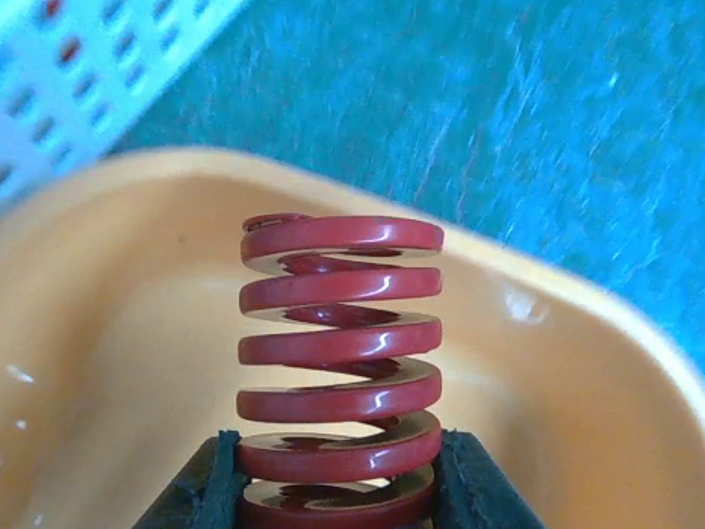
(1) How far off is the point at (692, 204) from the point at (549, 354) in mm? Answer in JSON.
Solution: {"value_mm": 106}
(2) Say whether the point at (552, 445) sits closer to the lens than the point at (333, 464) does. Answer in JSON.
Solution: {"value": false}
(3) Of the point at (47, 157) and the point at (692, 204), which one is farther from the camera? Answer in JSON.
Solution: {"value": "point at (692, 204)"}
(4) Compared with the point at (549, 354), is the point at (633, 98) closer to the camera? Answer in JSON.
Solution: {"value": false}
(5) If you measured straight from the point at (633, 98) to the point at (333, 464) with a ruler, what would you get in mm? Answer in JSON.
Solution: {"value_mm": 194}
(6) I'd like the distance from the camera to the point at (74, 272). Answer in mm. Answer in JSON.
Solution: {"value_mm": 151}
(7) Using depth, how far is the point at (74, 272) from the point at (552, 445) in mm? Answer in JSON.
Solution: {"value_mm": 139}
